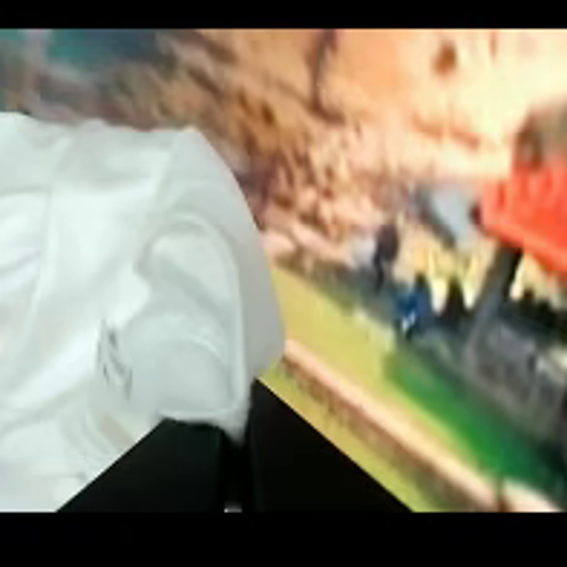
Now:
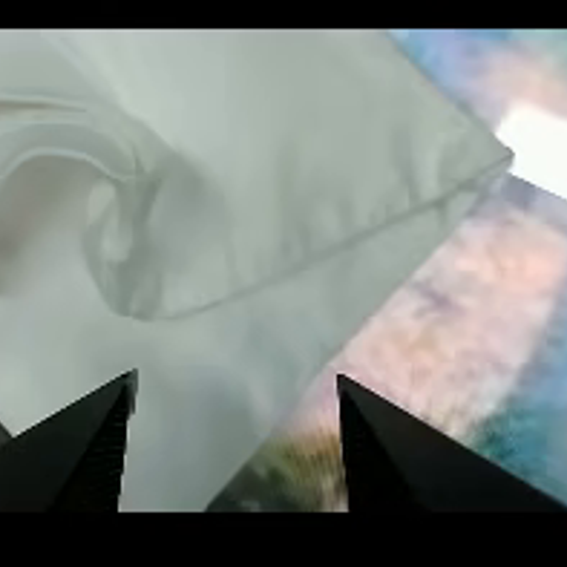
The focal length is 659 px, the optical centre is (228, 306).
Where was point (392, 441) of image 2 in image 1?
on the gripper
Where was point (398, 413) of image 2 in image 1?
on the gripper
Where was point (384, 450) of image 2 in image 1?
on the gripper
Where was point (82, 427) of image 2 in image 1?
on the gripper
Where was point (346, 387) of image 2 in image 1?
on the gripper
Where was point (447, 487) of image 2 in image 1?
on the gripper
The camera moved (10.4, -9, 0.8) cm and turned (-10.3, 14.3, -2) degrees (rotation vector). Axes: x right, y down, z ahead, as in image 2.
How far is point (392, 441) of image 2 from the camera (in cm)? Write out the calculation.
In image 1: it moves with the camera, so can't triangulate
Depth by eye ≈ 12.8 cm
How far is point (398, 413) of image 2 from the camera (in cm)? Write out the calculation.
In image 1: it moves with the camera, so can't triangulate
Depth by eye ≈ 14.2 cm
